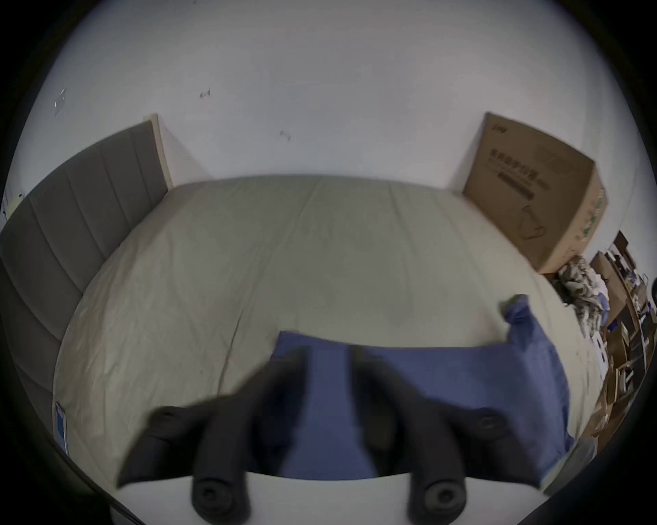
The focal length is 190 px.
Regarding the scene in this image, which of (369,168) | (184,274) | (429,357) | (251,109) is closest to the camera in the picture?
(429,357)

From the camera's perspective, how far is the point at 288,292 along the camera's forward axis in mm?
327

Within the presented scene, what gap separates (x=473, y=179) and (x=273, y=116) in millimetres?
996

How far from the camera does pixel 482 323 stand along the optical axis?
0.298 metres

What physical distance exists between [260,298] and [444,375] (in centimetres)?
32.4

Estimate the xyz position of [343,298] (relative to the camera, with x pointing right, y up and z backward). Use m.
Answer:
(0.025, -0.060, -0.329)

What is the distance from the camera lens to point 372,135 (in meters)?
0.681

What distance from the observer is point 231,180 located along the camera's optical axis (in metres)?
0.702

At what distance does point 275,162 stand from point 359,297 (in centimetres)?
69.0

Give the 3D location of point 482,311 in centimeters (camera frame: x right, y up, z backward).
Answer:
(32.5, -10.2, -31.9)

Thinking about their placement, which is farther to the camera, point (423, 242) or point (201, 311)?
point (423, 242)

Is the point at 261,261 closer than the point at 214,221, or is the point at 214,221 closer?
the point at 261,261

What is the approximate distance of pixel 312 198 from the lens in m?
0.589

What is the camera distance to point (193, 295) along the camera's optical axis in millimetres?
300

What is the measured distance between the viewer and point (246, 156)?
0.696m

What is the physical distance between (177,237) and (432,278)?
63.6 cm

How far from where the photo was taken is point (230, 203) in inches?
21.74

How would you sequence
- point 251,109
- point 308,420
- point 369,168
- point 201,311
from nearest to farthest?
point 308,420
point 201,311
point 251,109
point 369,168

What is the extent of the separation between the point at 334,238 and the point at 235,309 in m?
0.261

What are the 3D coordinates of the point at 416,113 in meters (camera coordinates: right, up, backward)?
(0.366, 0.631, -0.600)

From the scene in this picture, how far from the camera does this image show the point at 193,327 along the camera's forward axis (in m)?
0.256

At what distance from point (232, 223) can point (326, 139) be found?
0.514m

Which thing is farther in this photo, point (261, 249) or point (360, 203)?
point (360, 203)
